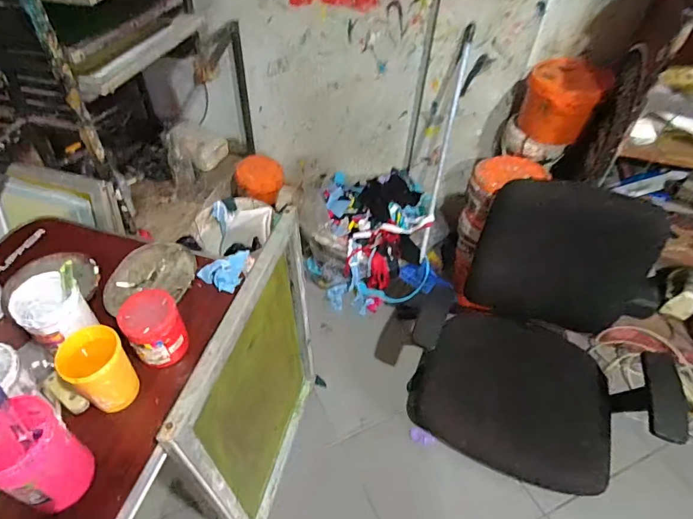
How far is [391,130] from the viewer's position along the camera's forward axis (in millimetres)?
1914

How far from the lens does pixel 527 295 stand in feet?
5.17

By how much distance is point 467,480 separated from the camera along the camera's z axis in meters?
1.31

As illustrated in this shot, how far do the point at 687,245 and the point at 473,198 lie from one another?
640 millimetres

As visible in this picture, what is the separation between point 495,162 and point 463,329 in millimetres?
627

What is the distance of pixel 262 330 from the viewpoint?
0.95 m

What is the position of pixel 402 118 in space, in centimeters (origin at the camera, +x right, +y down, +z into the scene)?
(22.3, -59.6, 185.9)

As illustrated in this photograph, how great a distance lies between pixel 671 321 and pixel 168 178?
211.7cm

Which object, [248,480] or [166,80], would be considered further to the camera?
[166,80]

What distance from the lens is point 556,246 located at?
1510 millimetres

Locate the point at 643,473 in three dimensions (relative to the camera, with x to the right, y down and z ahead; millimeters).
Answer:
(853, 628, 1395)

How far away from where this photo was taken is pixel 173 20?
145.5 centimetres

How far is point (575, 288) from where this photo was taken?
1.56m

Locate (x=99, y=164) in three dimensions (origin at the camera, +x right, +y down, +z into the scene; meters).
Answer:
(-0.739, -0.285, 1.181)

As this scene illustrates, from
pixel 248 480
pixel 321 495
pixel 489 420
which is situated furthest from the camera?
pixel 489 420

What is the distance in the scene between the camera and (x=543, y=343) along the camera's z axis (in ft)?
4.85

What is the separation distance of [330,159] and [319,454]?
4.452 ft

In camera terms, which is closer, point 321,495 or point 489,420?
point 321,495

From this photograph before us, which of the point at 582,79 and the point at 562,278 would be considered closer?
the point at 582,79

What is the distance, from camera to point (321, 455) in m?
1.31

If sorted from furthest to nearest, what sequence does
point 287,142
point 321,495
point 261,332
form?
point 287,142 → point 321,495 → point 261,332

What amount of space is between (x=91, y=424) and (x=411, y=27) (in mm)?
1625

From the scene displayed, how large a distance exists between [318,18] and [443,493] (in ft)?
5.78
